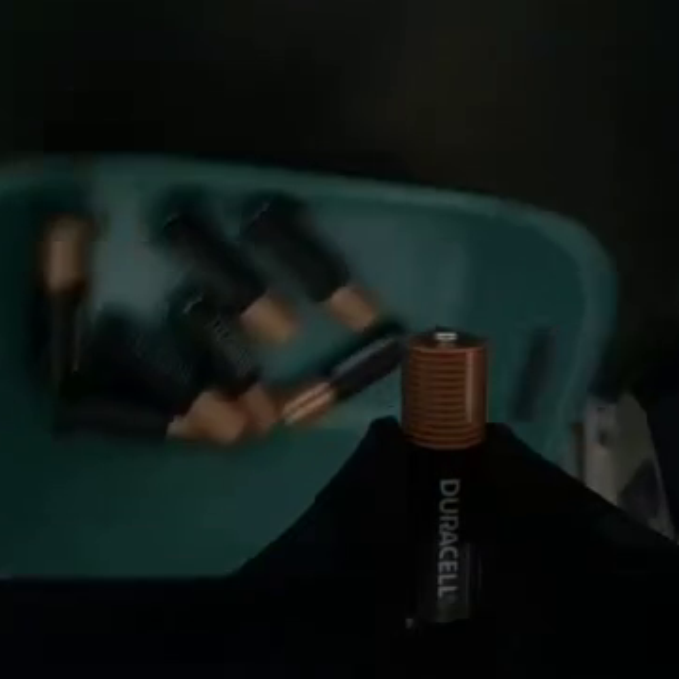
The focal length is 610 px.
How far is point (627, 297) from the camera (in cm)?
25.8
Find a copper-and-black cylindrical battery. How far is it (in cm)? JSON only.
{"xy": [444, 374], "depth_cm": 9.5}
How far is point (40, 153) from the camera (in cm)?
16.4
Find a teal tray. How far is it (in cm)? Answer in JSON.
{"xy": [55, 508], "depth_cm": 16.5}
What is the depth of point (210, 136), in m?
0.176
